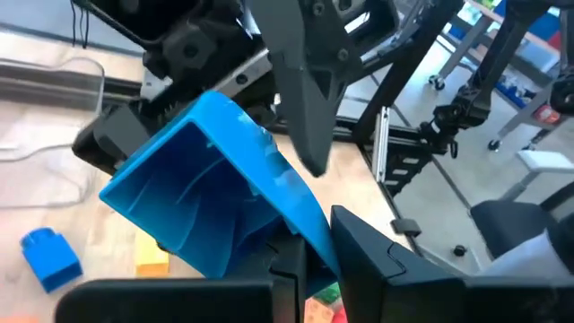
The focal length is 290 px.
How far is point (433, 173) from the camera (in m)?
2.364
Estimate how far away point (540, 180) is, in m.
1.383
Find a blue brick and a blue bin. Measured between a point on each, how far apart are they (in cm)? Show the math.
Blue brick: pixel (50, 257), depth ≈ 27.0 cm
Blue bin: pixel (208, 187), depth ≈ 10.1 cm
Difference in the image plane ≈ 21.1 cm
Depth difference = 27.0 - 10.1 = 16.9 cm
Distance = √(difference in the image plane² + depth difference²) = √(21.1² + 16.9²) = 27.0 cm
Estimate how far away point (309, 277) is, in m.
0.084
